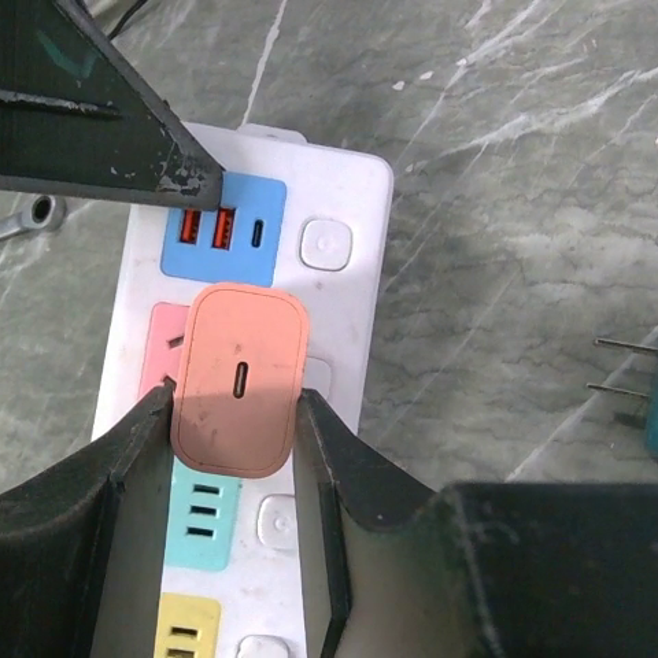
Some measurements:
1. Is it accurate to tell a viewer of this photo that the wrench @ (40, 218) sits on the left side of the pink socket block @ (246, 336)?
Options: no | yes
yes
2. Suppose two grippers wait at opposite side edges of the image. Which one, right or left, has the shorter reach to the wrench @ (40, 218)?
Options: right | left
left
